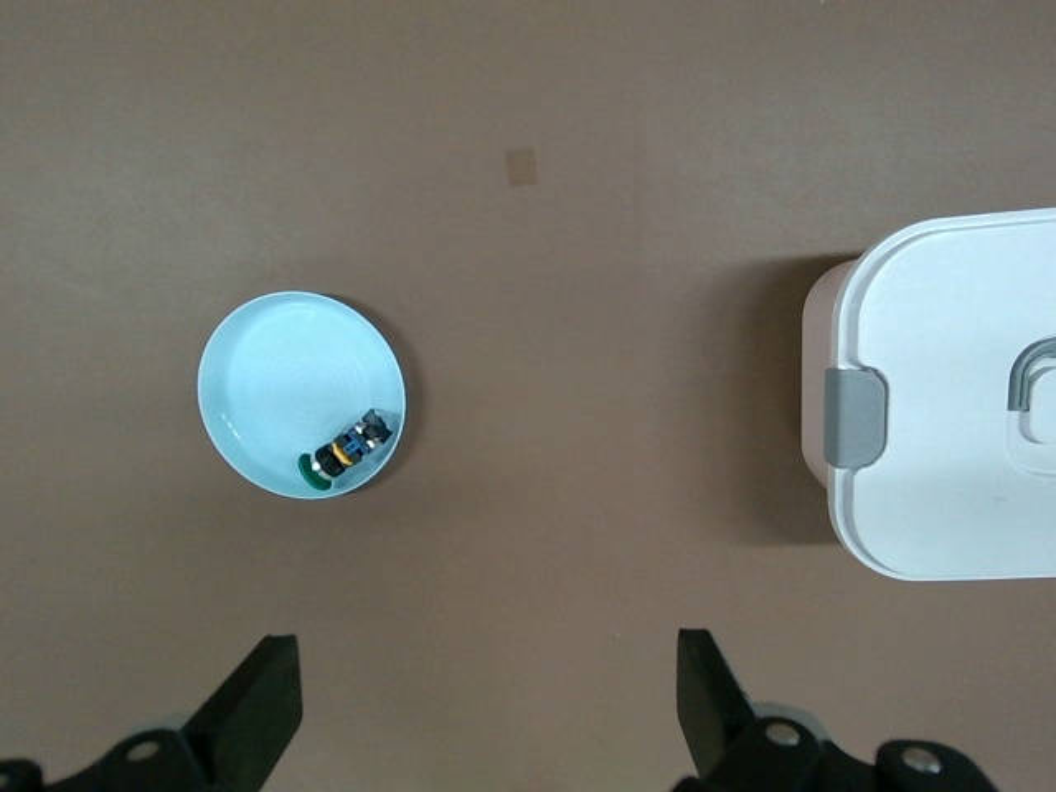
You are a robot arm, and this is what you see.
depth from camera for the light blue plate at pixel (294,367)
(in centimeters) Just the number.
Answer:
56.7
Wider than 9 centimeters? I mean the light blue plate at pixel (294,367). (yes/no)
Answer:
yes
